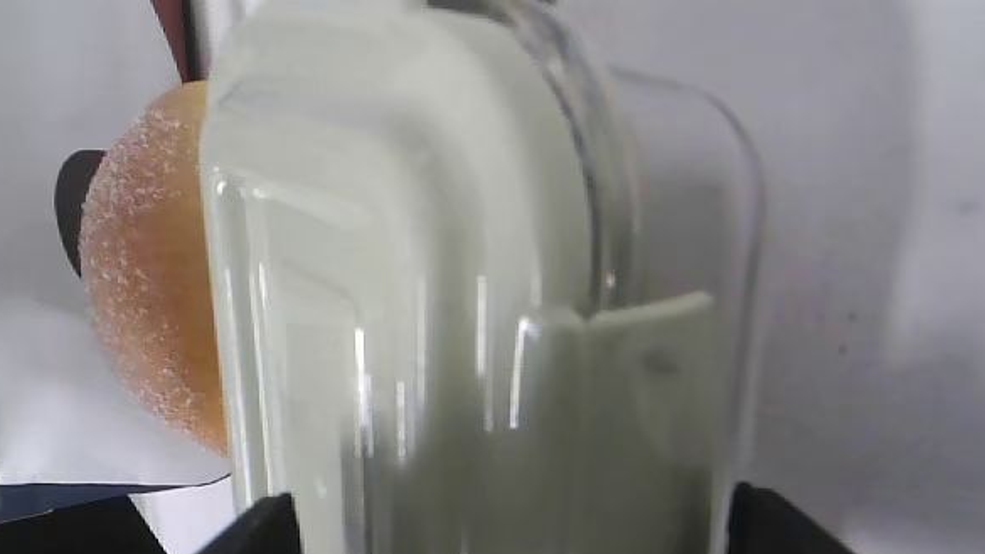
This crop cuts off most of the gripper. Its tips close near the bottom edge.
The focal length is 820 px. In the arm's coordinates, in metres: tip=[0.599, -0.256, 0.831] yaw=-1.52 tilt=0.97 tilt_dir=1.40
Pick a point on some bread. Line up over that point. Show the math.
Bread: at (142, 223)
Going straight down, the gripper lands at: (511, 546)
Gap right in the image ≈ -0.156 m
Gap up in the image ≈ 0.039 m
Image right, in the arm's axes = (cos(yaw), sin(yaw)) = (cos(-1.52), sin(-1.52)) = (0.051, -0.999)
Image up, in the arm's axes = (-sin(yaw), cos(yaw)) = (0.999, 0.051)
Move = gap right · image right + gap up · image up = -0.156 · (0.051, -0.999) + 0.039 · (0.999, 0.051) = (0.031, 0.158) m
Goal = tip + move = (0.599, -0.256) + (0.031, 0.158) = (0.630, -0.098) m
Distance to move = √(0.031² + 0.158²) = 0.161 m
Already lined up (within 0.02 m)? 0.161 ≥ 0.02, so no
